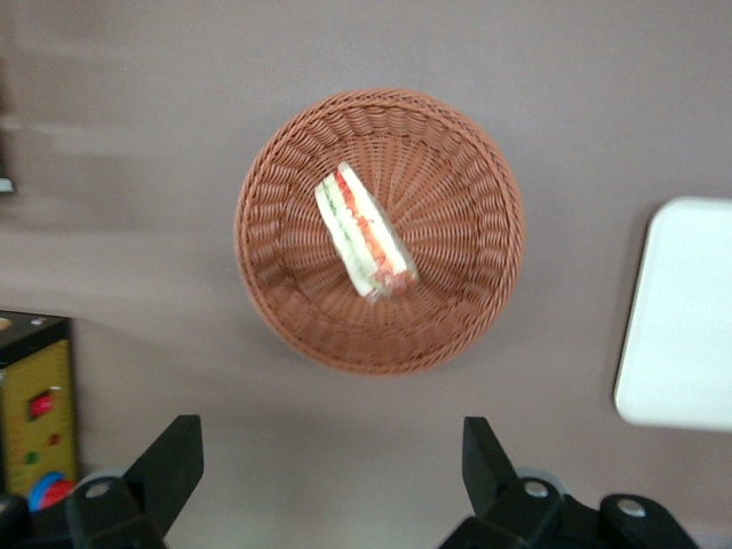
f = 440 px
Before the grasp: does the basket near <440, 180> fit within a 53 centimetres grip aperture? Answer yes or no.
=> yes
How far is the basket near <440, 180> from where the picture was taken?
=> The basket near <440, 180> sits about 0.473 metres away.
